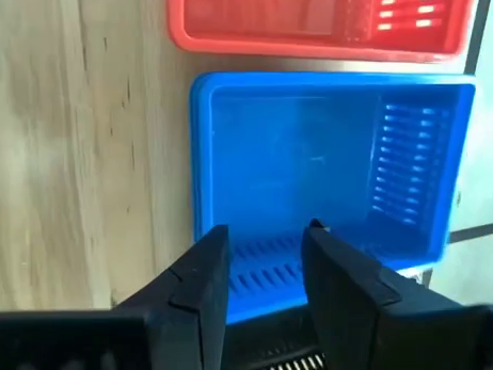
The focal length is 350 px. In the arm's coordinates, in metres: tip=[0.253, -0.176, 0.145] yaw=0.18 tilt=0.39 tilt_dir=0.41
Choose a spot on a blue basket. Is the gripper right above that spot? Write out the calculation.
Blue basket: at (331, 146)
Where the gripper would land: (167, 149)
Gap right in the image ≈ 0.137 m
Gap up in the image ≈ -0.005 m
Image right, in the arm's axes = (cos(yaw), sin(yaw)) = (cos(0.18), sin(0.18)) = (0.984, 0.179)
Image up, in the arm's axes = (-sin(yaw), cos(yaw)) = (-0.179, 0.984)
Move = gap right × image right + gap up × image up = 0.137 × (0.984, 0.179) + (-0.005) × (-0.179, 0.984) = (0.136, 0.020) m
Target = tip + move = (0.253, -0.176) + (0.136, 0.020) = (0.389, -0.156) m
Length of the move = √(0.136² + 0.020²) = 0.137 m
Lined up (within 0.02 m)? 0.137 ≥ 0.02, so no
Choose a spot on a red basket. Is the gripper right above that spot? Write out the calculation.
Red basket: at (350, 22)
Where the gripper would land: (167, 149)
Gap right in the image ≈ 0.131 m
Gap up in the image ≈ 0.090 m
Image right, in the arm's axes = (cos(yaw), sin(yaw)) = (cos(0.18), sin(0.18)) = (0.984, 0.179)
Image up, in the arm's axes = (-sin(yaw), cos(yaw)) = (-0.179, 0.984)
Move = gap right × image right + gap up × image up = 0.131 × (0.984, 0.179) + 0.090 × (-0.179, 0.984) = (0.113, 0.112) m
Target = tip + move = (0.253, -0.176) + (0.113, 0.112) = (0.366, -0.064) m
Length of the move = √(0.113² + 0.112²) = 0.159 m
Lined up (within 0.02 m)? 0.159 ≥ 0.02, so no
